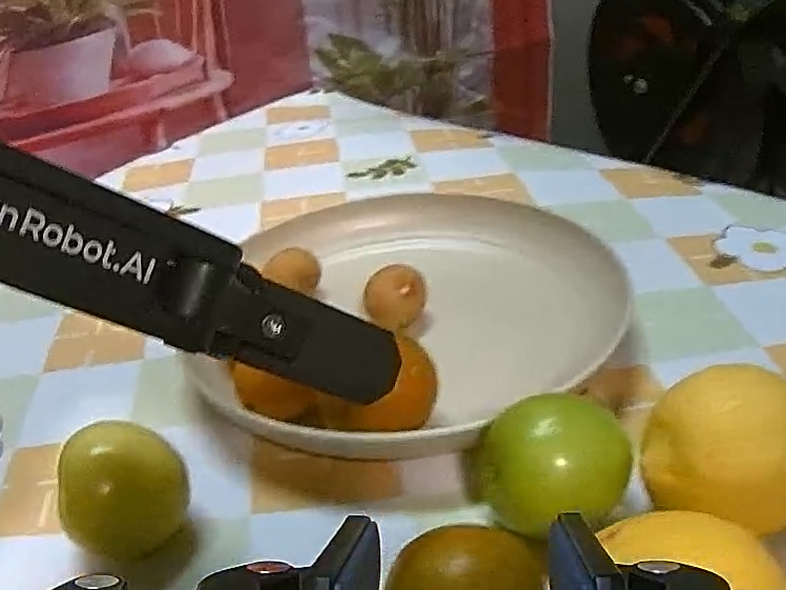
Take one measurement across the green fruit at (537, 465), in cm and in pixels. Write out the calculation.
True size ≈ 4.8 cm
Edge pixels: (478, 479), (630, 445)
Apparent size = √((630 − 478)² + (479 − 445)²) = 156 px
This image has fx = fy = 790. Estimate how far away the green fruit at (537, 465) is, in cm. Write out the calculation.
Distance from the camera = focal length × true size / apparent size = 790 × 4.8 / 156 = 24.3 cm
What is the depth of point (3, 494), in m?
0.28
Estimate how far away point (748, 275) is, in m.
0.39
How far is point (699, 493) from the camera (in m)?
0.22
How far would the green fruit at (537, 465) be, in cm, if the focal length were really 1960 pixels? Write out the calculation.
Distance from the camera = focal length × true size / apparent size = 1960 × 4.8 / 156 = 60.3 cm
